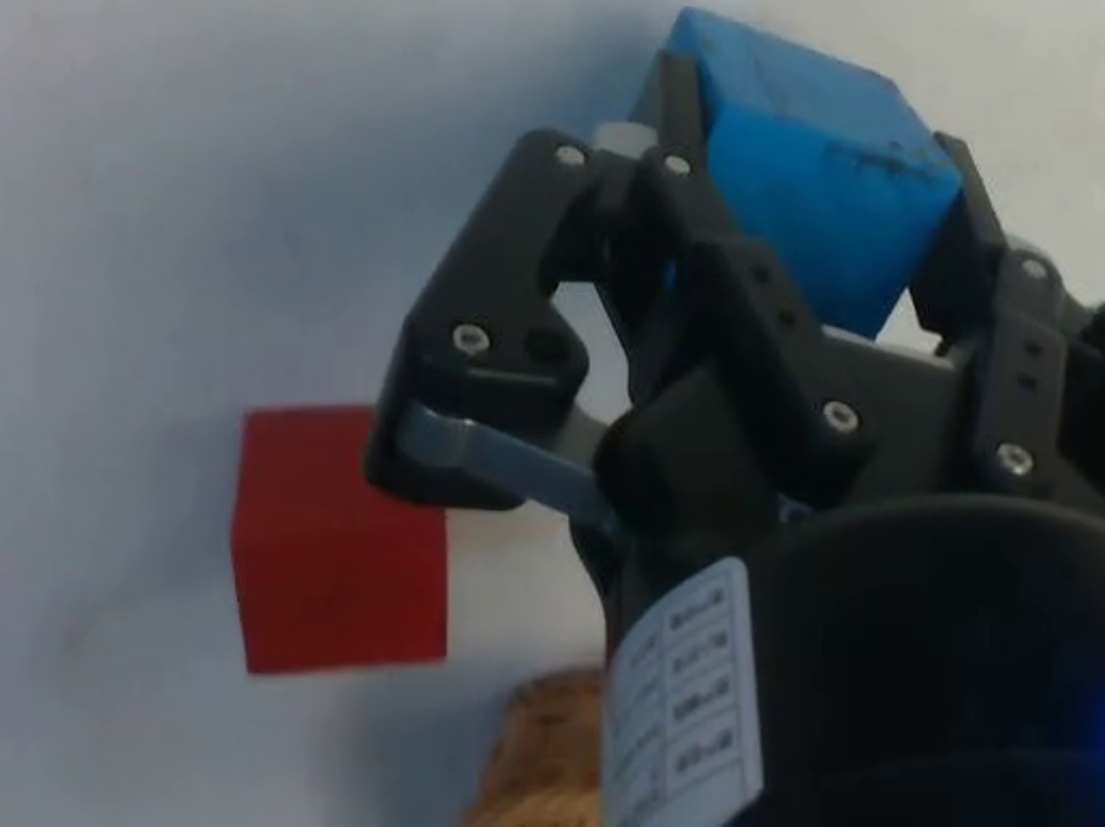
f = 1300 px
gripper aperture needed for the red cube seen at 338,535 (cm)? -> 4.8 centimetres
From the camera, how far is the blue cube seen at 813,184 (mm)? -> 212 millimetres
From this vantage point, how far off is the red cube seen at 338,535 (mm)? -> 304 millimetres
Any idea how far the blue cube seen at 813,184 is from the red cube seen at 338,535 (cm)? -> 15.2 centimetres
